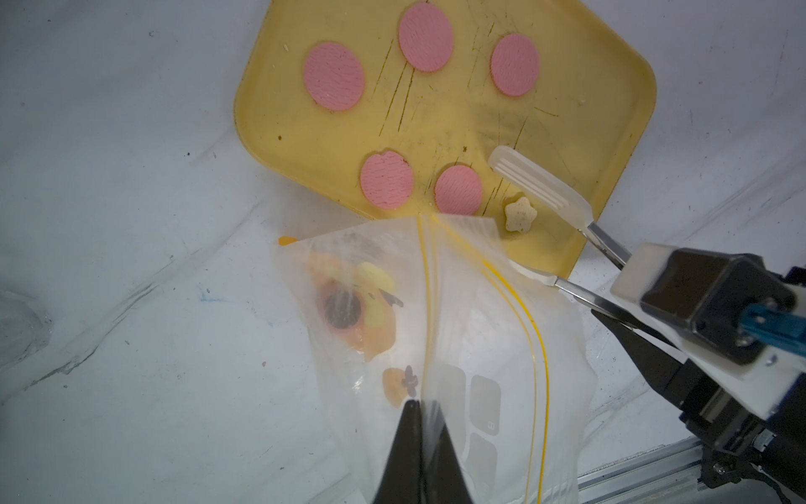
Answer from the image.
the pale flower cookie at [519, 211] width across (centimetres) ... 3.0
